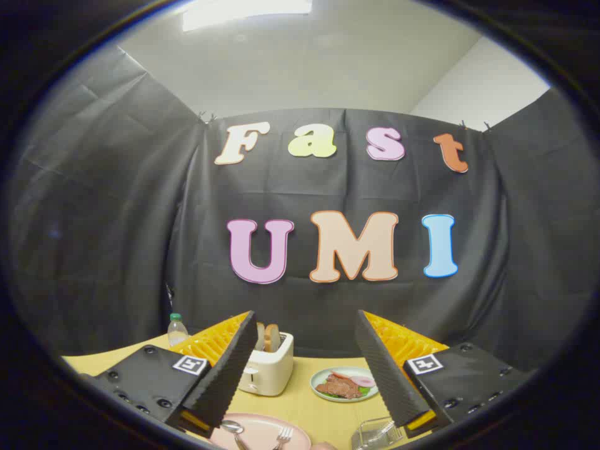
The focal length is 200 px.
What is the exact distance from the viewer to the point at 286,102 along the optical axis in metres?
1.44

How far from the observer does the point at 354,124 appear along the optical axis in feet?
3.10

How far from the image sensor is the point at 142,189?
28.78 inches

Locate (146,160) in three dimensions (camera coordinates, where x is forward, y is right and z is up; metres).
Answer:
(0.741, -0.756, 0.370)

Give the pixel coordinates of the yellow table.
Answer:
(308, 400)

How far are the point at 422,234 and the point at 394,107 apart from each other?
5.815 feet

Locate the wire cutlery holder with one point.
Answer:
(374,433)

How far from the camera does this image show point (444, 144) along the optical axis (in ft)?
2.73

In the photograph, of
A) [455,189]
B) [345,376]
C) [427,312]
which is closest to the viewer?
[345,376]

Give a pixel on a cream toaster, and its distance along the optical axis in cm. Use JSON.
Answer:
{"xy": [267, 369], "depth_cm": 33.6}

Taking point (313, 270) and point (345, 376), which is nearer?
point (345, 376)

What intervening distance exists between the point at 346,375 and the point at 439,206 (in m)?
0.83

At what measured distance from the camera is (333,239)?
0.76m

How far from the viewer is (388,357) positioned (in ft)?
0.23

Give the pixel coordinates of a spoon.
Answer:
[232,428]

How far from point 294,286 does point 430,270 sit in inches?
21.31

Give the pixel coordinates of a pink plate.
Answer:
[259, 431]

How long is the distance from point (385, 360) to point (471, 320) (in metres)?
0.95

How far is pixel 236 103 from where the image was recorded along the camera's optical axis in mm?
1401

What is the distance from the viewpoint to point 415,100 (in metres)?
1.47

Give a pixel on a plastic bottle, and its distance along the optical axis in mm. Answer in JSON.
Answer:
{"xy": [177, 330], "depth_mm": 392}

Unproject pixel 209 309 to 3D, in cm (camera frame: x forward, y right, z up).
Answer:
(75.7, -39.9, -41.4)

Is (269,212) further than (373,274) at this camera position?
Yes
